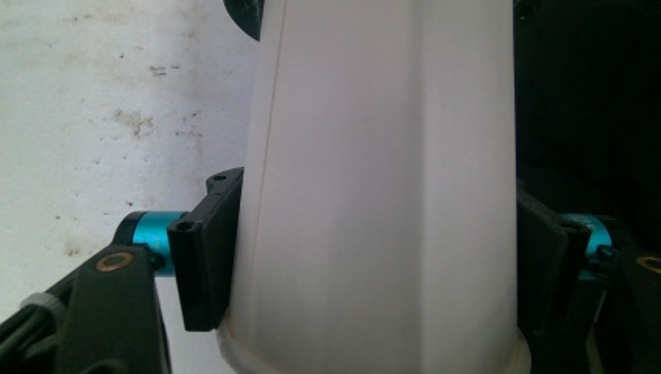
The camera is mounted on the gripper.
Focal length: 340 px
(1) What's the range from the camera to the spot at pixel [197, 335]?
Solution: about 7.3 inches
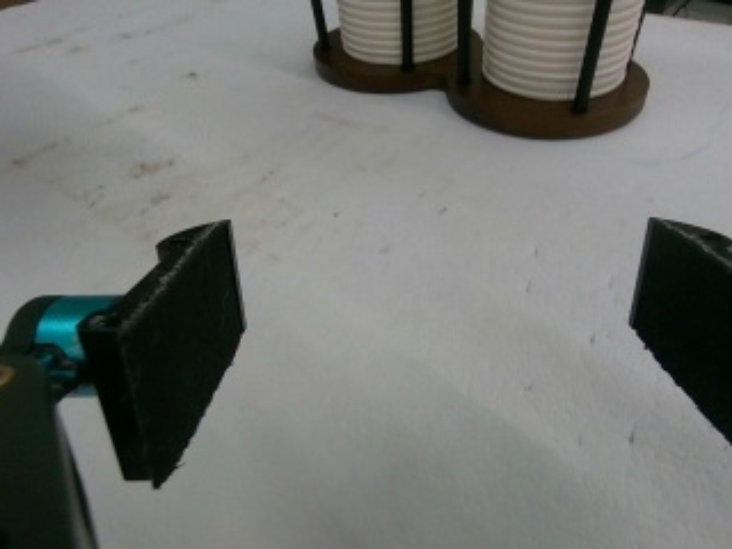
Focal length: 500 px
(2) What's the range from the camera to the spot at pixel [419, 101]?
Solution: about 10.9 inches
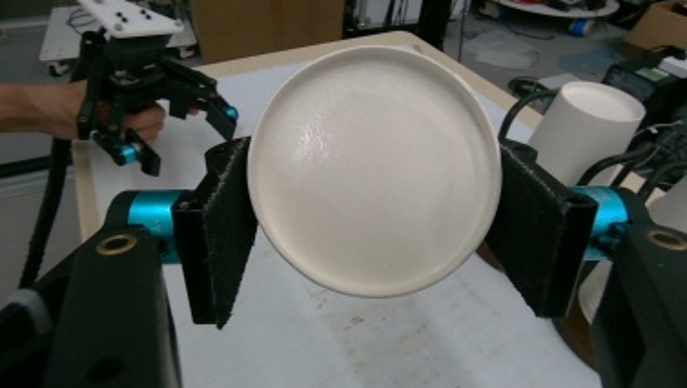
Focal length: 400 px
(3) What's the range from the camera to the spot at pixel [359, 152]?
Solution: about 3.9 inches
